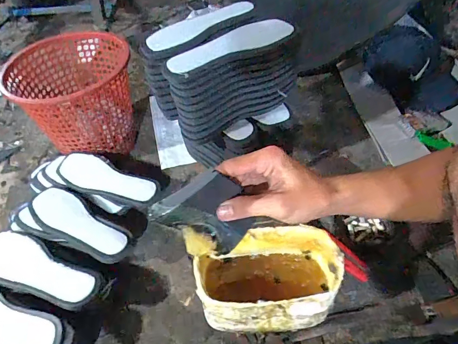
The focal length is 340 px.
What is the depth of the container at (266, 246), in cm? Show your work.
Edge pixels: (194, 276), (344, 272)
Actual size ≈ 23.0 cm
Apparent size = √((344 - 194)² + (276 - 272)²) = 150 px
Depth = focal length × actual size / apparent size = 340 × 23.0 / 150 = 52.1 cm
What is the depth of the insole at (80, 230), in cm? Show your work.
Edge pixels: (36, 195), (123, 258)
Actual size ≈ 19.2 cm
Apparent size = √((123 - 36)² + (258 - 195)²) = 107 px
Depth = focal length × actual size / apparent size = 340 × 19.2 / 107 = 61.0 cm
